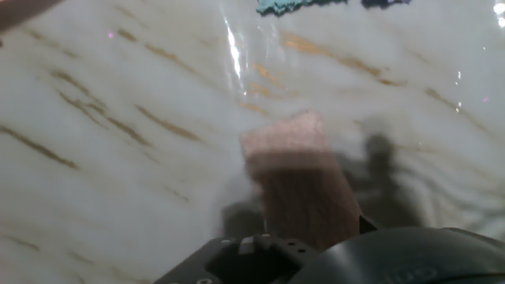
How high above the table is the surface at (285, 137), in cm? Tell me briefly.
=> Its height is 4.2 centimetres.
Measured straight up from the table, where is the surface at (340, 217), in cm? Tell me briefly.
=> Its height is 3.3 centimetres.
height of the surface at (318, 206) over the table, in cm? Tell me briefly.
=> Its height is 3.1 centimetres.
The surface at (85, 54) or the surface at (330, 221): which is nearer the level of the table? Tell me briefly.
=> The surface at (85, 54) is lower.
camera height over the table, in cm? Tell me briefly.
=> It's 35.6 centimetres up.
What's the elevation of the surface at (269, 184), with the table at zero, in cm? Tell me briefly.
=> It's 2.7 centimetres up.
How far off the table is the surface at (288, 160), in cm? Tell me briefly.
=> Its height is 3.8 centimetres.
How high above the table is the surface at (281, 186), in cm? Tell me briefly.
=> It's 2.9 centimetres up.
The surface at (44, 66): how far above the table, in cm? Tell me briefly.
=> It's 0.0 centimetres up.
